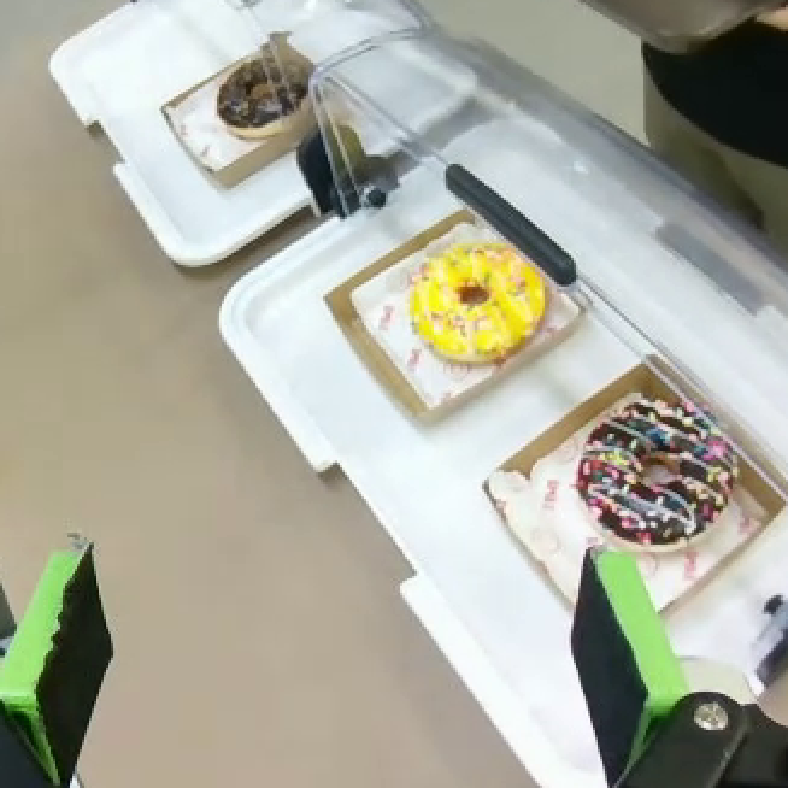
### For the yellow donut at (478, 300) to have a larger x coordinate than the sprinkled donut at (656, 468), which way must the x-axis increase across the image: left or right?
left

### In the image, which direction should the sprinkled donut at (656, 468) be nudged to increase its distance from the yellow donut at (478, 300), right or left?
right

